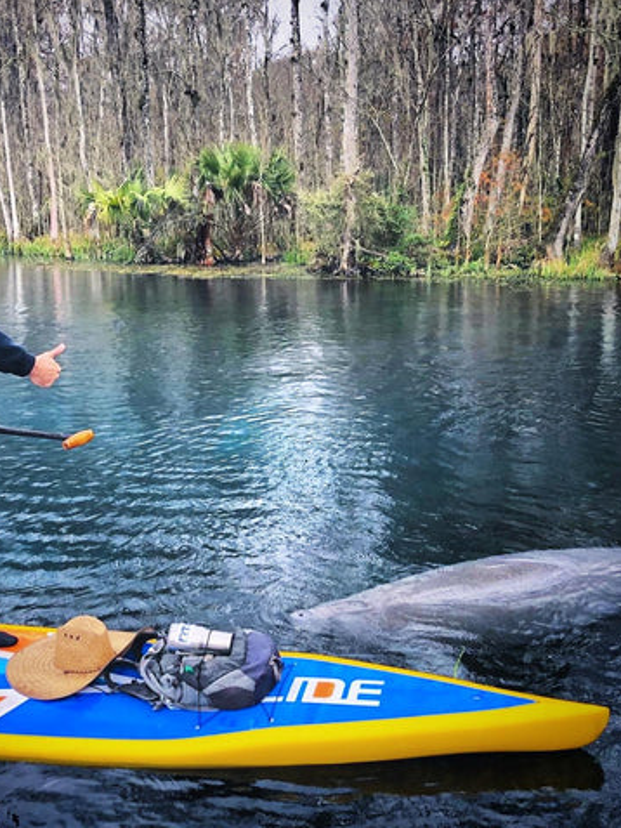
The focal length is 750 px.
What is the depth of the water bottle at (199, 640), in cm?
305.9
